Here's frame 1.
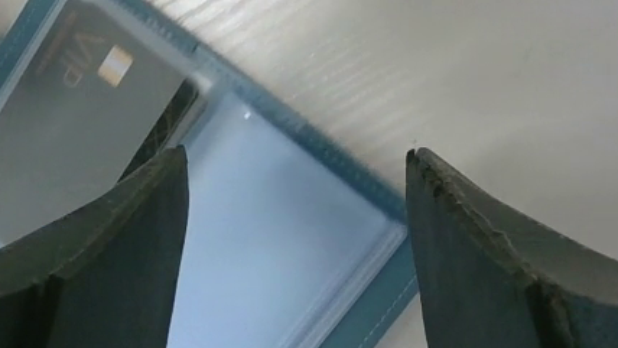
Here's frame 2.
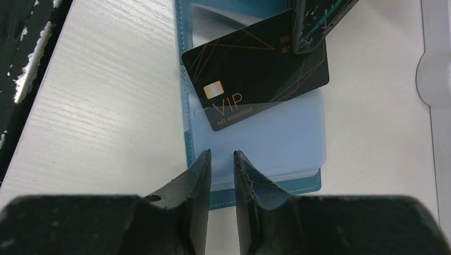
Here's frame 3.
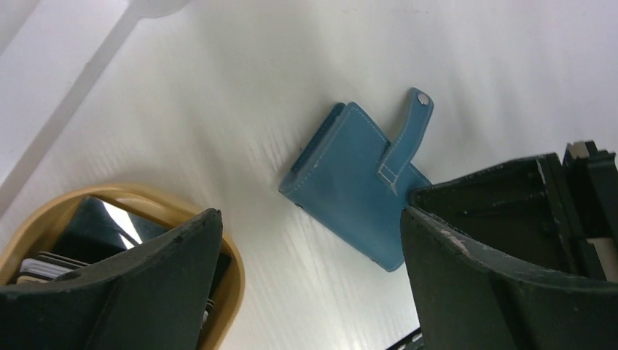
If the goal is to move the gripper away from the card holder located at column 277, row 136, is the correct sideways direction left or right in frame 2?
Left
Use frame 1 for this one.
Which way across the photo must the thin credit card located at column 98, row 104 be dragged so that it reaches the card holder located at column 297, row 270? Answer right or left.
Right
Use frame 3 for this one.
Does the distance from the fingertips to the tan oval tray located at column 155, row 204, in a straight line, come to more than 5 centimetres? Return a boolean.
True
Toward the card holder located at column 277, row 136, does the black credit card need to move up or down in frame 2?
Down
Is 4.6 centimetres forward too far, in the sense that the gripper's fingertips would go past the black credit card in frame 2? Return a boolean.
True
